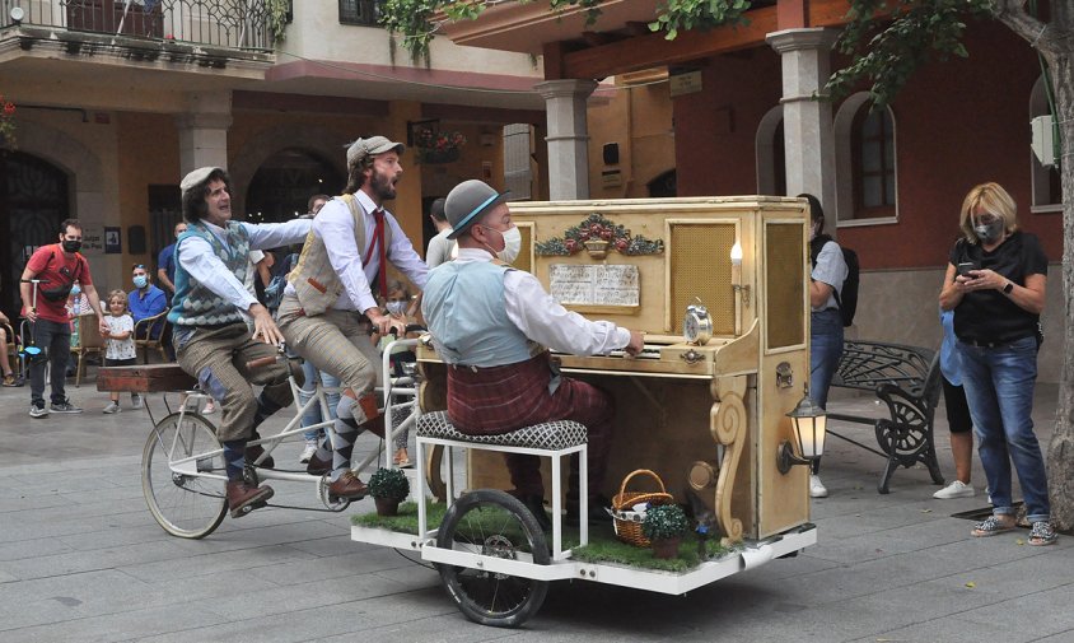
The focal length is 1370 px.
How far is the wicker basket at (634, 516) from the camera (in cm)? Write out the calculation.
Edge pixels: (657, 474), (620, 540)
Real size ~ 31.4 cm
Size in pixels = sqrt((657 - 620)**2 + (540 - 474)**2) = 76 px
Depth = focal length * real size / size in pixels = 1370 * 31.4 / 76 = 566.0 cm
